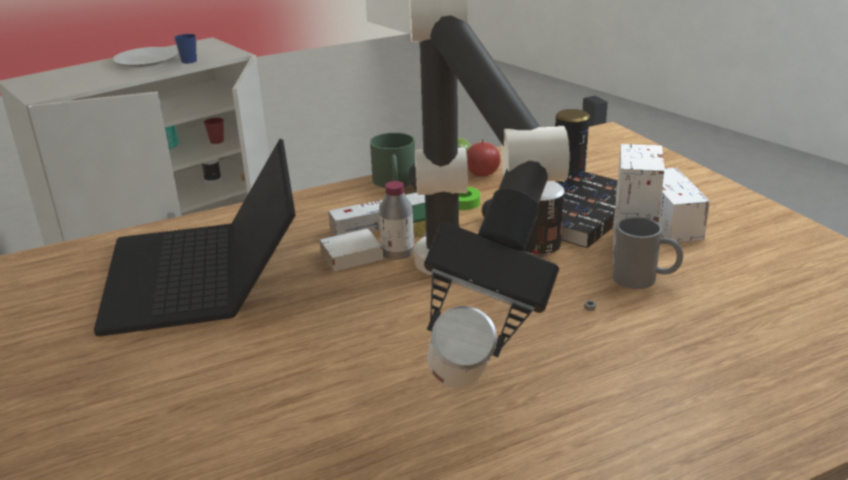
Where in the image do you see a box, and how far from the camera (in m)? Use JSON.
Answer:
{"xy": [682, 208], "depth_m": 1.375}

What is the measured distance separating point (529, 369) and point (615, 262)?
0.904 feet

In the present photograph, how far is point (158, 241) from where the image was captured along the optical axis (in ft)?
4.732

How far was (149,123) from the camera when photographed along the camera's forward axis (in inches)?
100.54

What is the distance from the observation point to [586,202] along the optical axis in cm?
148.8

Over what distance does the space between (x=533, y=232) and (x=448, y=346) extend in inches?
18.91

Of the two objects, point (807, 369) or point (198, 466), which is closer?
point (198, 466)

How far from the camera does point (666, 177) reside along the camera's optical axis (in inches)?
57.57

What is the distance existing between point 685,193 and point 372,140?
2.003ft

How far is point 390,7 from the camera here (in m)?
6.285

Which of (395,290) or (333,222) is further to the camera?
(333,222)

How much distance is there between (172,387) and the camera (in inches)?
43.35

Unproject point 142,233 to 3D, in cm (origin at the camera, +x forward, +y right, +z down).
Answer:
(149.7, -51.1, -1.2)

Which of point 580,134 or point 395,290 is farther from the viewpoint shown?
point 580,134

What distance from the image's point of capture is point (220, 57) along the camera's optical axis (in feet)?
9.317

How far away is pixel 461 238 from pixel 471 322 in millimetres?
125

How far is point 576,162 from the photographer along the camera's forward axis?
1640 millimetres

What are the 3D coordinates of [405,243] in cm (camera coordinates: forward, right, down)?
(137.3, -3.1, 0.6)
